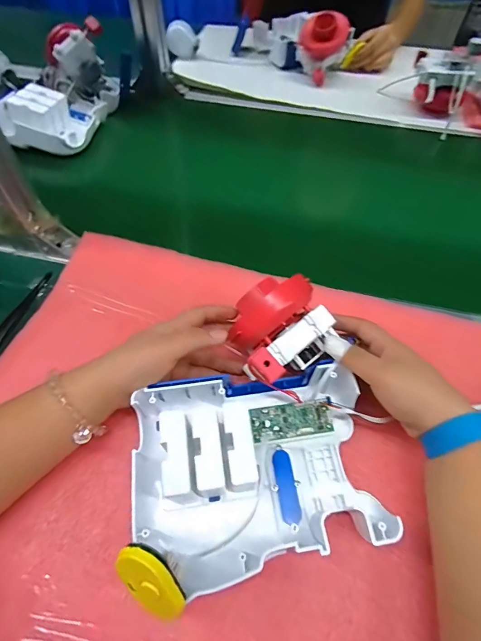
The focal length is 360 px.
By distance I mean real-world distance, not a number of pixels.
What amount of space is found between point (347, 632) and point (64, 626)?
20.0 cm

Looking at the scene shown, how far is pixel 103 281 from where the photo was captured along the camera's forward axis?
0.43 m

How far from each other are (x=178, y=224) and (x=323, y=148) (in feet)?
1.36

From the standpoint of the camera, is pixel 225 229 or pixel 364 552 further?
pixel 225 229

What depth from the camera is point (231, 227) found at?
3.179 feet

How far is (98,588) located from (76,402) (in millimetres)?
139

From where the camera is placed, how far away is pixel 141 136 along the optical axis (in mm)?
725

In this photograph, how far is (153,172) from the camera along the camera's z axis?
784mm

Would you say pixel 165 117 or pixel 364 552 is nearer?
pixel 364 552

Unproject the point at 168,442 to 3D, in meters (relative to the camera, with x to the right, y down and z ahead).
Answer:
(-0.053, 0.089, 0.264)

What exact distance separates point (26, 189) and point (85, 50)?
36.8 cm

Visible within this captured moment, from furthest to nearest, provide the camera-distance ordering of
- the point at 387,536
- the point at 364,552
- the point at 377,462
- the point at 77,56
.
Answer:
the point at 77,56 → the point at 377,462 → the point at 364,552 → the point at 387,536

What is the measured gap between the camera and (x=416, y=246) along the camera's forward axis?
37.47 inches

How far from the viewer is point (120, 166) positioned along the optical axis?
0.72 m

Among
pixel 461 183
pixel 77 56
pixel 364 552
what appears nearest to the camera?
pixel 364 552

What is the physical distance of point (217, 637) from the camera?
0.822ft

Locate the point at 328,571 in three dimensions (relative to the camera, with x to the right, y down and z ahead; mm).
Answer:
(65, 187, 271)

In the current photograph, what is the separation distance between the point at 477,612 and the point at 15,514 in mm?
334

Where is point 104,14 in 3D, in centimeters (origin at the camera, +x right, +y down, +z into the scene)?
(-37.2, -83.9, 99.5)

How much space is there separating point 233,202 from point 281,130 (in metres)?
0.20

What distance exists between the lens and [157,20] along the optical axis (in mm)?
616

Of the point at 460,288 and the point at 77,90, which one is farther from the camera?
the point at 460,288

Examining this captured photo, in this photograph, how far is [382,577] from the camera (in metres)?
0.27
